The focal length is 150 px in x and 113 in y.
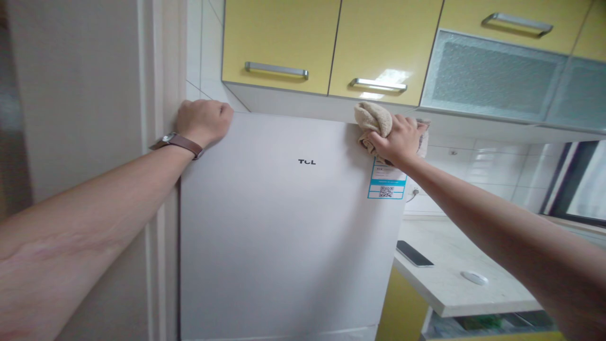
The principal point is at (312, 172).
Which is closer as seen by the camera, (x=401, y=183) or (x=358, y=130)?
(x=358, y=130)

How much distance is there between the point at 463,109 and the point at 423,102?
184mm

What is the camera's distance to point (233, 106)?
52.5cm

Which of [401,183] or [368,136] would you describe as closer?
[368,136]

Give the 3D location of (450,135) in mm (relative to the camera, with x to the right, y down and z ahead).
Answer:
(938, -338, 996)

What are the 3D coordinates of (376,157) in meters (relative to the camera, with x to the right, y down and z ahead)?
(0.151, -0.049, 0.345)

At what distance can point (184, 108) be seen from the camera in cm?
26.7

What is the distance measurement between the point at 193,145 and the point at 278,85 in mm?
421

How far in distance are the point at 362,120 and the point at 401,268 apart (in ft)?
2.30

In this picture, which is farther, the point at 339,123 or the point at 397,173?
the point at 397,173

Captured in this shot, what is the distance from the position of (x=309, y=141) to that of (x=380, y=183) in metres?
0.22

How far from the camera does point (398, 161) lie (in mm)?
294

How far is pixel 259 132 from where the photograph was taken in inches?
12.04

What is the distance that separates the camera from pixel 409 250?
63.7 cm

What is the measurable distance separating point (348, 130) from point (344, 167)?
0.11 metres

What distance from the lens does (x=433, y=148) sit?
101.9 centimetres

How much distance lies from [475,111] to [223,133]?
0.92 meters

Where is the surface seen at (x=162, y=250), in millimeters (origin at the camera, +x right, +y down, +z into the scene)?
(-327, 224, 319)

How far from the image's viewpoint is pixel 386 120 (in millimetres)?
280

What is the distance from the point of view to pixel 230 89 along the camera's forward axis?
1.618ft

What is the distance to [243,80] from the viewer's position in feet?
1.56
